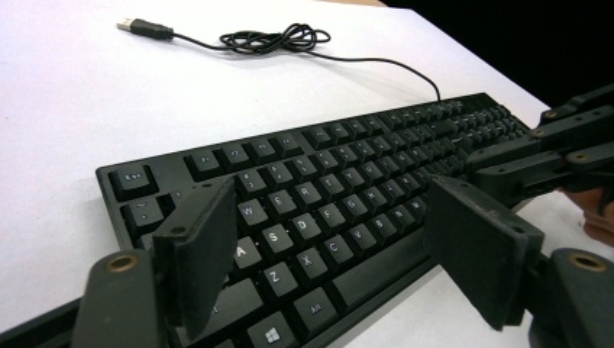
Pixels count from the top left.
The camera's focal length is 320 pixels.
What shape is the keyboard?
The keyboard is a long rectangle.
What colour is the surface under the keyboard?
The surface under the keyboard is white.
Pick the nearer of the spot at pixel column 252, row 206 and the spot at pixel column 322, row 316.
The spot at pixel column 322, row 316 is closest.
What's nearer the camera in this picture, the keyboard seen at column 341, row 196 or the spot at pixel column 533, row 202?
Looks like the keyboard seen at column 341, row 196.
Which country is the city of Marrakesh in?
Marrakesh is in Morocco.
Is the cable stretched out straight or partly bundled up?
The cable is partly bundled up in a tangle of loops.
